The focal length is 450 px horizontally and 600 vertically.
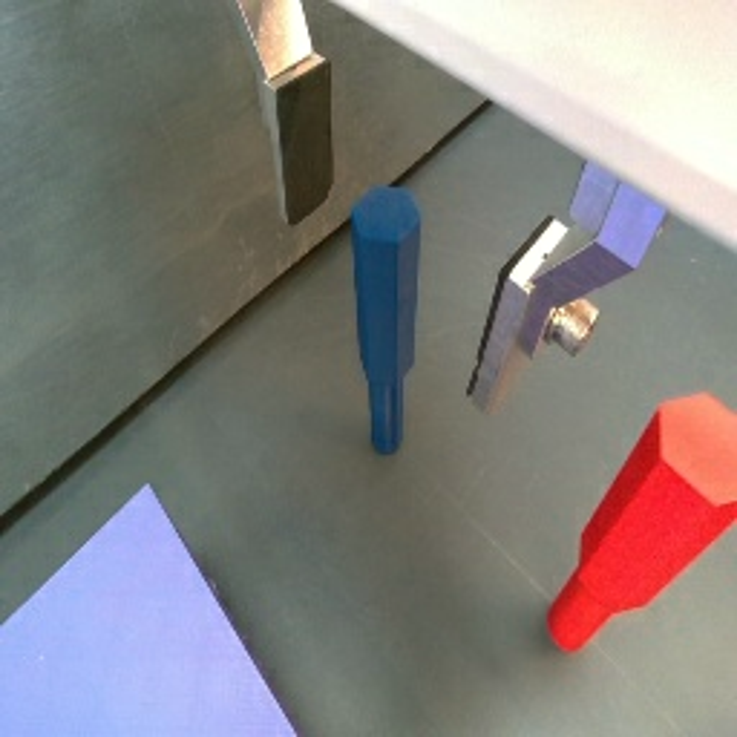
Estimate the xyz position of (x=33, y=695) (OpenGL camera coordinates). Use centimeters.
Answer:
(-9.0, -6.7, -12.3)

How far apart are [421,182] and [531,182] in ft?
0.249

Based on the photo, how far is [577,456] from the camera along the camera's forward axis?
0.211 metres

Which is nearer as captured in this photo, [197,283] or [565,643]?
[565,643]

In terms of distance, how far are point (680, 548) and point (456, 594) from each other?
0.309 feet

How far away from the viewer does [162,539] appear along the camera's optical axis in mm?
143

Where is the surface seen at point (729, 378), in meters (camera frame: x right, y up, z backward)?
(0.189, -0.003, -0.228)

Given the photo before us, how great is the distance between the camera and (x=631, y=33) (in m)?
0.062

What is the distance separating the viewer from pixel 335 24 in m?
0.284

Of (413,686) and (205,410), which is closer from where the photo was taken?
(413,686)

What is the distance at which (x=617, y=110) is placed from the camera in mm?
61

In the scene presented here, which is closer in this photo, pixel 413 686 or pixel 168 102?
pixel 413 686

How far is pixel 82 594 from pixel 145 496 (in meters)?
0.027

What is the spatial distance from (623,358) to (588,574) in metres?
0.133

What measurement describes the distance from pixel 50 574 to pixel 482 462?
19.7cm

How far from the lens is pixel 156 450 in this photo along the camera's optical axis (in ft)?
0.733

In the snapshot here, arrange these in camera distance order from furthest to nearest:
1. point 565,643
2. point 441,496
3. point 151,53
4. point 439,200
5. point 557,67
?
1. point 439,200
2. point 151,53
3. point 441,496
4. point 565,643
5. point 557,67

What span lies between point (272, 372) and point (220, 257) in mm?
56

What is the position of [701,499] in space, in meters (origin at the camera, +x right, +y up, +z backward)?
(0.072, -0.020, -0.094)

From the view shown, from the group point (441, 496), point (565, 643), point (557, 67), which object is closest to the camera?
point (557, 67)

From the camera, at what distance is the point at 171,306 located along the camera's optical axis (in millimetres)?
235

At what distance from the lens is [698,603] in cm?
17.8

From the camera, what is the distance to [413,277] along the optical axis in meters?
0.152
